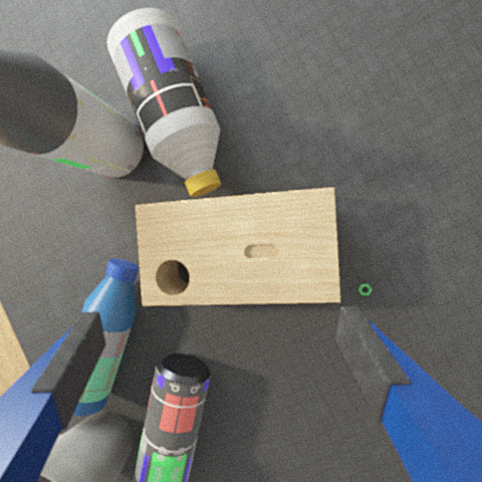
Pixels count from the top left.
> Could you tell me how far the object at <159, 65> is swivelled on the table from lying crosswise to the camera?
67°
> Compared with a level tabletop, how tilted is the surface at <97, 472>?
83°
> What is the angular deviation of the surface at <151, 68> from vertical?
85°
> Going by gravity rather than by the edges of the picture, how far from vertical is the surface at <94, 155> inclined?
0°
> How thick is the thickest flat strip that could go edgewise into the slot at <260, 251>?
12 millimeters
